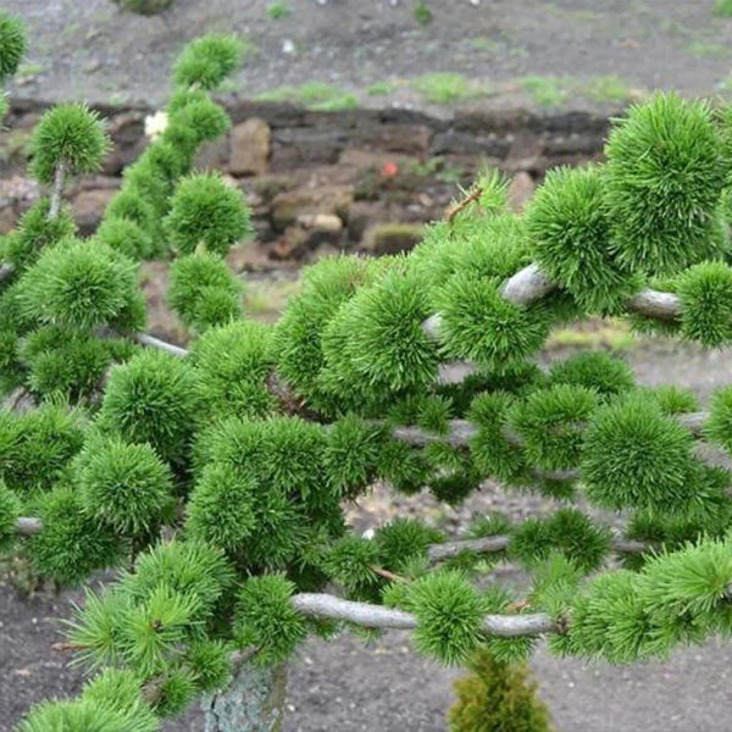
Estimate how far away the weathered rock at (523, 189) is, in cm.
881.2
